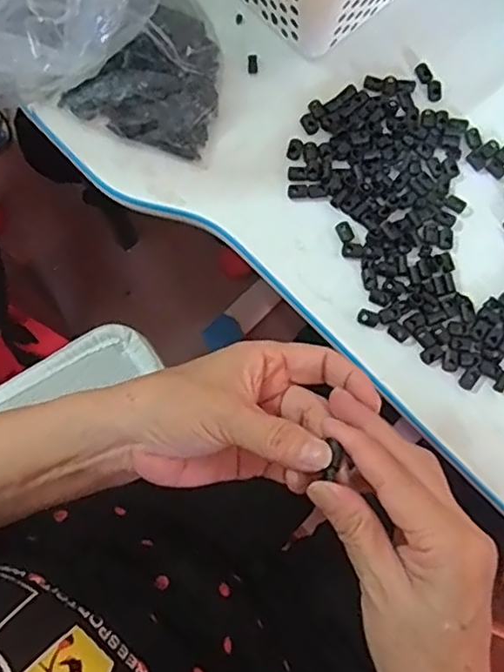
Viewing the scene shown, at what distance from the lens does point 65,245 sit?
1.086 metres

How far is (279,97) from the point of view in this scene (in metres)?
0.484

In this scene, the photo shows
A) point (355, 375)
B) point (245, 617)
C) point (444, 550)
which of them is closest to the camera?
point (444, 550)

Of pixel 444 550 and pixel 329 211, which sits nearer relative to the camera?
pixel 444 550

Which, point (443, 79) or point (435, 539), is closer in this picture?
point (435, 539)

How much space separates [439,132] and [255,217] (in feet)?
0.529

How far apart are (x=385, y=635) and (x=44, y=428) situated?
19.5 cm

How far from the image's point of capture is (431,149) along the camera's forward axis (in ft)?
1.552

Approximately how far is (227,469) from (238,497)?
0.508 feet

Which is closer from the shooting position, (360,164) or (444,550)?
(444,550)

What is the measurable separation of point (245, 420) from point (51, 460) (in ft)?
0.359

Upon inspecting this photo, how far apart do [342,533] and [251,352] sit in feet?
0.345

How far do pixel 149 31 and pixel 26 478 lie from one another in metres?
0.314

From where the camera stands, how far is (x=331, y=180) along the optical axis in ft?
1.522

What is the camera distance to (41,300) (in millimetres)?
1117

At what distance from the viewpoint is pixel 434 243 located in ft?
1.494

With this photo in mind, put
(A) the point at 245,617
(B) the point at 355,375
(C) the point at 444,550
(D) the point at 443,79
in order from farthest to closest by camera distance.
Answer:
(D) the point at 443,79
(A) the point at 245,617
(B) the point at 355,375
(C) the point at 444,550

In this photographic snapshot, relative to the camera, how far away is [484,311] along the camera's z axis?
44.4 centimetres

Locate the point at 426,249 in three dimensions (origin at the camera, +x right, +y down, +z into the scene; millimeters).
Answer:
(130, -65, 454)

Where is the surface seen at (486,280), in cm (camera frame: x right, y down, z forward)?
(17.4, -4.1, 45.1)

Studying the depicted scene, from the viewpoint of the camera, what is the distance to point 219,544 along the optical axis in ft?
1.515

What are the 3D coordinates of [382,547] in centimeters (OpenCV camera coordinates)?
(5.9, 9.4, 27.5)

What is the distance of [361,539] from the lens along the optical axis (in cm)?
27.8
